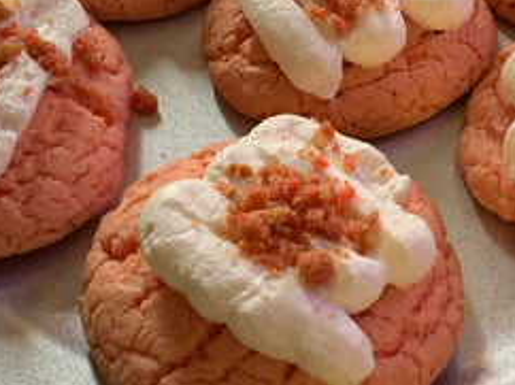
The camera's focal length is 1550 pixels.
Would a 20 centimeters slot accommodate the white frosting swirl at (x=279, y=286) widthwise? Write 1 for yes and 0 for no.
1
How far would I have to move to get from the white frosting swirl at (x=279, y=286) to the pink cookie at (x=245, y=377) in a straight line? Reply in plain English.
The distance separating the white frosting swirl at (x=279, y=286) and the pink cookie at (x=245, y=377) is roughly 2.3 centimeters.
